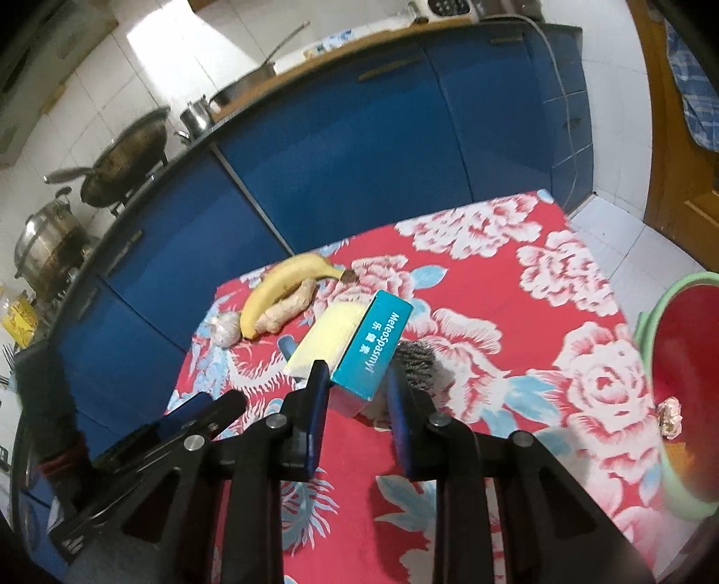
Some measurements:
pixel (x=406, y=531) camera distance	13 centimeters
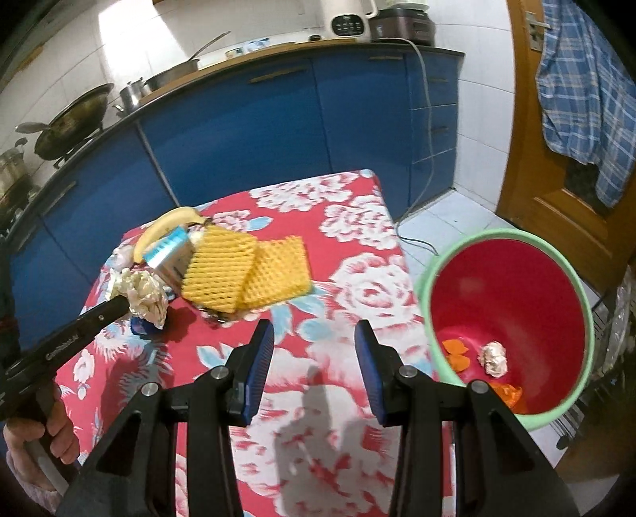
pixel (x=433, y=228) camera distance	103 centimeters
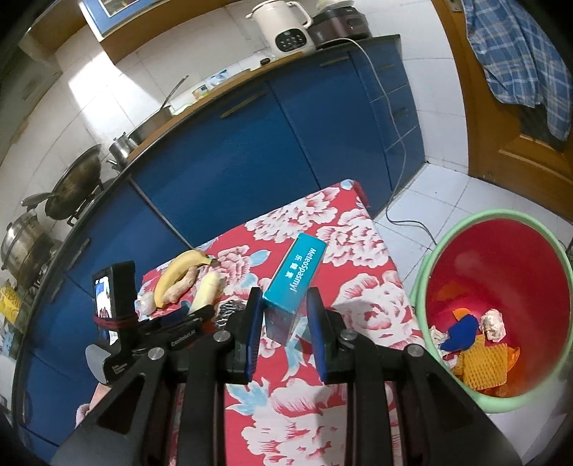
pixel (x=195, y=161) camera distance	54 centimeters
